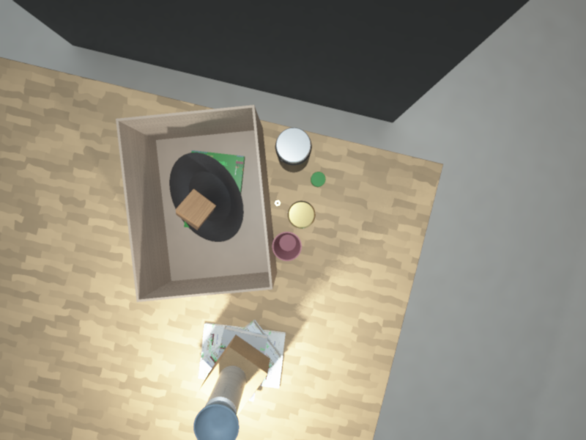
For pixel (x=376, y=13) and pixel (x=206, y=98), which is farther from the camera?
pixel (x=206, y=98)

Given 1 meter, is the jar at pixel (x=293, y=149) nearer the camera than that? Yes or no?
Yes.

Please tell me the depth of the can at pixel (x=301, y=214) as seen from the camera. In meters, please. Just the number.
0.67

Guess how far the block at pixel (x=195, y=209) is from the lens. In meters, please. Just the number.
0.66

how far apart the cylinder at pixel (x=318, y=179) and the can at pixel (x=301, y=214)
In meters, please. Just the number.
0.14

I want to know how far the cylinder at pixel (x=318, y=179) is from the camera. In meters, please. Just the number.
0.76

pixel (x=97, y=294) vs pixel (x=308, y=127), which is further away
pixel (x=308, y=127)

